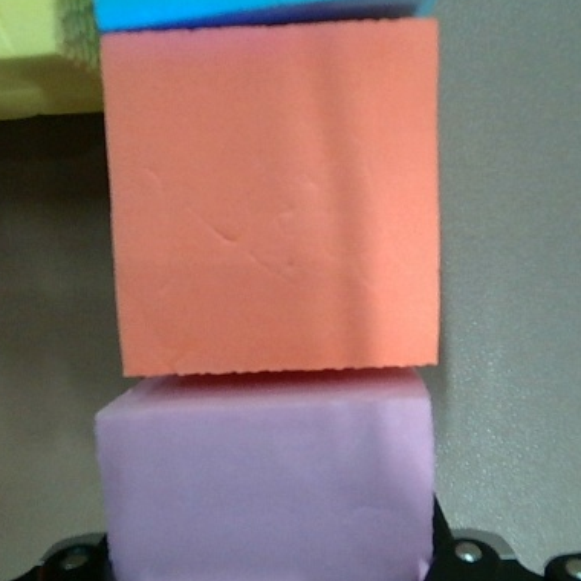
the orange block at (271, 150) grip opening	58 millimeters.
